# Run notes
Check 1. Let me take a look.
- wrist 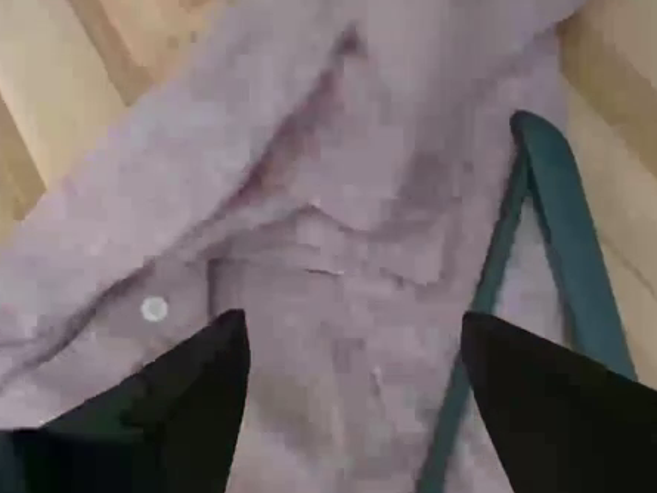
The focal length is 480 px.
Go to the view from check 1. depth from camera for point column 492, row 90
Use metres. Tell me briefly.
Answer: Around 0.229 metres.
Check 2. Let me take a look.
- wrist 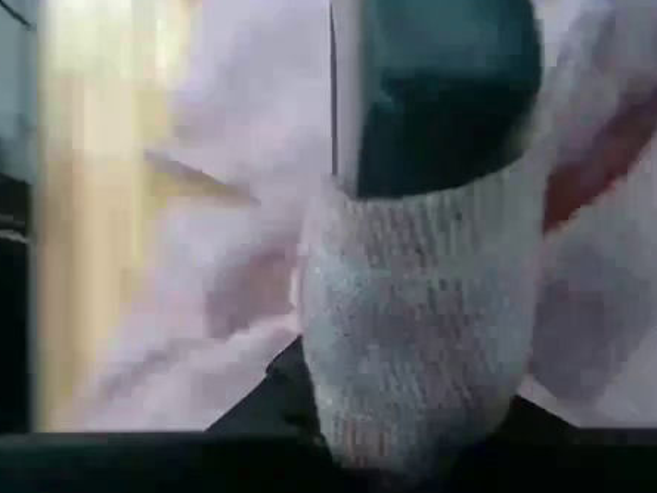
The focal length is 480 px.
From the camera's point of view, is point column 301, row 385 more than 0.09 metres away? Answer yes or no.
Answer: No
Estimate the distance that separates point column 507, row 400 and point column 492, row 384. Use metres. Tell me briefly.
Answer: My estimate is 0.004 metres.
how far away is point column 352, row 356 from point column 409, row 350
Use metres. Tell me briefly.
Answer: The distance is about 0.007 metres.
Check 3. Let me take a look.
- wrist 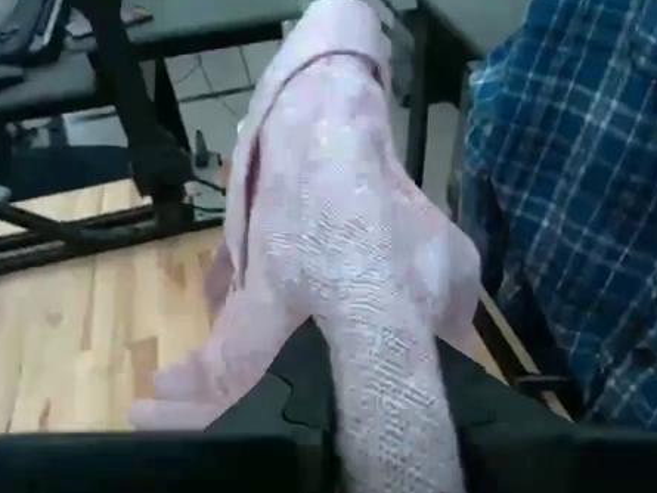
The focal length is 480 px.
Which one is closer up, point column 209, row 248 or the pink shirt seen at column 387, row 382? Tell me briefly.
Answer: The pink shirt seen at column 387, row 382 is nearer the lens.
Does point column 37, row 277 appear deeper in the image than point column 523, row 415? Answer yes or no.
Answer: Yes
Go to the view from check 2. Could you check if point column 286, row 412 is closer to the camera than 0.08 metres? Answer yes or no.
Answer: Yes
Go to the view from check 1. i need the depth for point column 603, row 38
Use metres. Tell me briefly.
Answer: About 0.240 metres from the camera.
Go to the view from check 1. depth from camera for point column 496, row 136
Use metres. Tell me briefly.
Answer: It's about 0.228 metres away.
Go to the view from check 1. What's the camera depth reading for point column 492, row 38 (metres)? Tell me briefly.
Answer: About 0.224 metres.
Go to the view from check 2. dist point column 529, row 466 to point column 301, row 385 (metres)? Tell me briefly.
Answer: Roughly 0.033 metres in a straight line.
